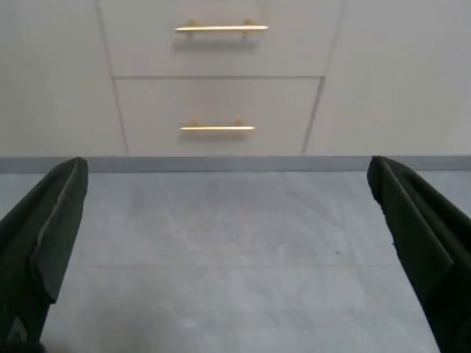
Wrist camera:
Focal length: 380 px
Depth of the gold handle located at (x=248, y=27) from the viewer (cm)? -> I'd estimate 65.5cm.
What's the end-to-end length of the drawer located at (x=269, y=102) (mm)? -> Approximately 408mm.
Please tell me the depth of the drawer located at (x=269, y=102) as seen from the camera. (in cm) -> Its depth is about 80.4cm.
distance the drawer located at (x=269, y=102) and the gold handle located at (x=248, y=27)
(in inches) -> About 7.5in apart.
